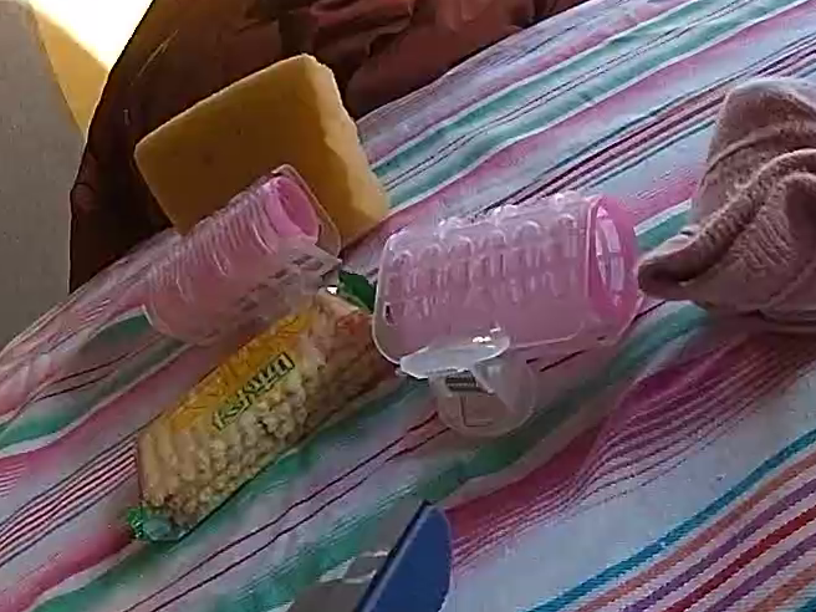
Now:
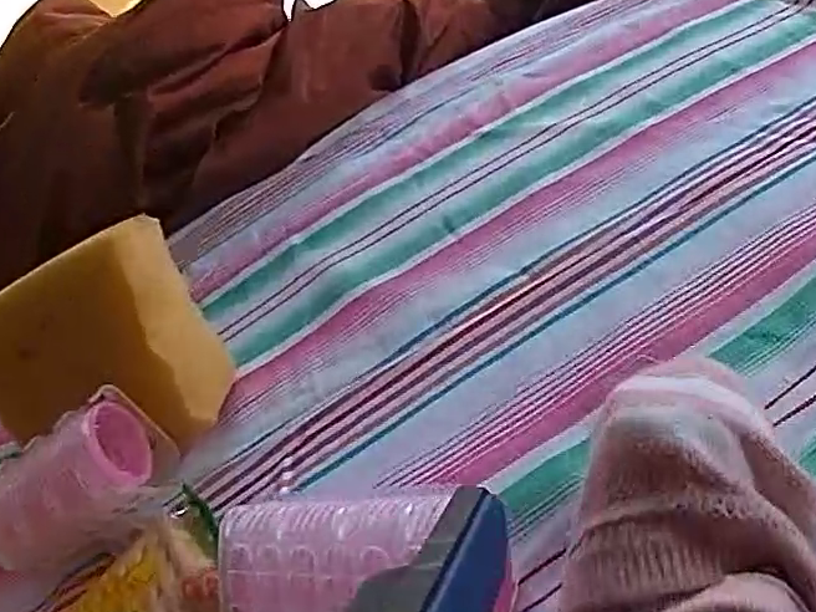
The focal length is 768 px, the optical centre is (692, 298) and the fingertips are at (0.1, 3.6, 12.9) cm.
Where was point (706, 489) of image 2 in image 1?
[803, 118]
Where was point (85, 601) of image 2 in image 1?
[228, 365]
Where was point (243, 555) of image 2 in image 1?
[404, 259]
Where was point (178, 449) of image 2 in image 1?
[339, 242]
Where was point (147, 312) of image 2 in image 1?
[326, 119]
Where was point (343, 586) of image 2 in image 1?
[498, 266]
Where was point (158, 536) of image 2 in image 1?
[313, 303]
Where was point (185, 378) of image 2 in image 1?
[355, 177]
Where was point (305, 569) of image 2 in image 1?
[462, 256]
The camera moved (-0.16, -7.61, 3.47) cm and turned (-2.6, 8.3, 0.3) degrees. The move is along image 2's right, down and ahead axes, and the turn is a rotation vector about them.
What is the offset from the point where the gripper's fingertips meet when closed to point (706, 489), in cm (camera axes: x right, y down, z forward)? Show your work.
Same point in image 1: (803, 118)
Lens distortion: small
With the camera's turn undone = (803, 118) rotated by (2.6, -8.3, -0.3) degrees = (691, 83)
Disparity in y = 83 - 489 = -406 px
Pixels from centre = 83 - 298 = -215 px
Depth = (focal length * move down - pixels from centre * move ahead) / disparity = (768 * (-7.61) - (-215) * 3.47) / (-406) = (-5844.48 - (-746.05)) / (-406) = -5098.43 / (-406) = 12.6 cm
Right of the camera = (x - centre x) * depth / focal length = (706 - 692) * 12.6 / 768 = 0.2 cm
Down from the camera = (y - centre y) * depth / focal length = (489 - 298) * 12.6 / 768 = 3.1 cm
From the fingertips = (right, down, depth) - fingertips = (0.2, 3.1, 12.6) - (0.1, 3.6, 12.9) = (0.1, -0.5, -0.3) cm
Between the fingers? yes
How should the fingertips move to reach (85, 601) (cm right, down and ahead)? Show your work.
Same point in image 1: (228, 365)
Lens distortion: too large to triangulate
Depth by eye ≈ 15.7 cm
Right of the camera ≈ -17.6 cm
Down from the camera ≈ 8.8 cm
From the fingertips = (right, down, depth) - fingertips = (-17.6, 8.8, 15.7) - (0.1, 3.6, 12.9) = (-17.7, 5.2, 2.8) cm
Between the fingers? no
